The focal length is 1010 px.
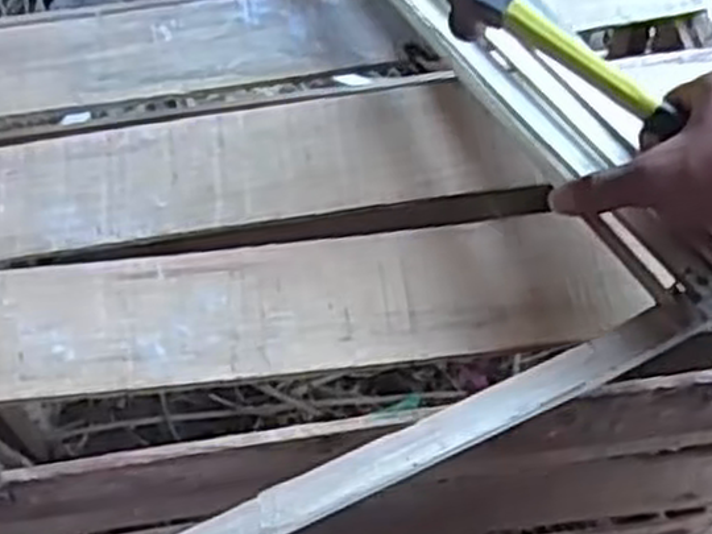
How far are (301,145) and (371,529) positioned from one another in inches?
14.63

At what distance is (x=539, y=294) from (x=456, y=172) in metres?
0.10

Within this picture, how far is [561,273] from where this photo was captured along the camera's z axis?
0.60m

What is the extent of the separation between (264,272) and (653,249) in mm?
226

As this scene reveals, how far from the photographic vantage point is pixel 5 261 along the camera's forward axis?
619mm

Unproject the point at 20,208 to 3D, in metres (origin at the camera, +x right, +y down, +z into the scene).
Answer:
(-0.214, -0.037, 0.639)

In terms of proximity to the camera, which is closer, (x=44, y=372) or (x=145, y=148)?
(x=44, y=372)

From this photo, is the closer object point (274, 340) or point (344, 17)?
point (274, 340)

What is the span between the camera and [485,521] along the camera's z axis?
33.75 inches

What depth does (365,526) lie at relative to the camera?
86.4 centimetres

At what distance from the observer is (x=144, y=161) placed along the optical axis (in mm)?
653

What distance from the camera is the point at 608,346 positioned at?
515 millimetres

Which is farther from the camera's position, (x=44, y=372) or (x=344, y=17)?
(x=344, y=17)

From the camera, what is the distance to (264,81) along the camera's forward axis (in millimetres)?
704

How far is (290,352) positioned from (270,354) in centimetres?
1.2

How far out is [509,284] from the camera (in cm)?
59.8

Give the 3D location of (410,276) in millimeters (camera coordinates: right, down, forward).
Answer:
(32, 6, 603)

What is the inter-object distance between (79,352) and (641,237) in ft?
1.05

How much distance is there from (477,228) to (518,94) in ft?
0.28

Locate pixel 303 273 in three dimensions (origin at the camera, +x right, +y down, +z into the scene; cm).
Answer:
(-3.2, 0.4, 61.3)

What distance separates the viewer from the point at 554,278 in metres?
0.60
